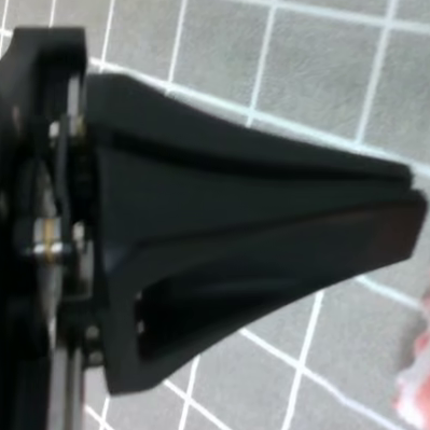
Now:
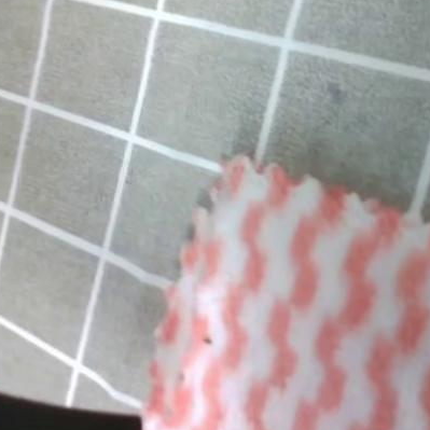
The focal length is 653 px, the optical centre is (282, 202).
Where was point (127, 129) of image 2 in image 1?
[383, 15]
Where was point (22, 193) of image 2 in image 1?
[265, 95]
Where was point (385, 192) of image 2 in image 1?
out of view
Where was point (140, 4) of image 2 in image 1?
out of view
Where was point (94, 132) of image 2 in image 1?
[345, 22]
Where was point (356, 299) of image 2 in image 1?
out of view
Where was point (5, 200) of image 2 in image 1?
[247, 104]
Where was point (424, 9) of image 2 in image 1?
out of view
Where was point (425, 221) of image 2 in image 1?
out of view
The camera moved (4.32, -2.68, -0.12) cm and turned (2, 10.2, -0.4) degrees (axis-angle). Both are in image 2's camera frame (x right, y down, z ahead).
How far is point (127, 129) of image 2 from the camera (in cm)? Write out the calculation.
Same point in image 1: (383, 15)
Lens distortion: small
Corrected for the turn = (383, 15) rotated by (-2, -10.2, 0.4) degrees = (267, 42)
Shift in x = 267 - 127 = 140 px
Pixels from centre = 267 - 282 = -15 px
Depth = (focal length * move right - pixels from centre * move ahead) / shift = (653 * 4.32 - (-15) * (-0.12)) / 140 = (2820.96 - 1.8) / 140 = 2819.16 / 140 = 20.1 cm
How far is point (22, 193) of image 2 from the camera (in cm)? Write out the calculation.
Same point in image 1: (265, 95)
Lens distortion: small
Corrected for the turn = (265, 95) rotated by (-2, -10.2, 0.4) degrees = (148, 116)
Shift in x = 148 - 22 = 126 px
Pixels from centre = 148 - 282 = -134 px
Depth = (focal length * move right - pixels from centre * move ahead) / shift = (653 * 4.32 - (-134) * (-0.12)) / 126 = (2820.96 - 16.08) / 126 = 2804.88 / 126 = 22.3 cm
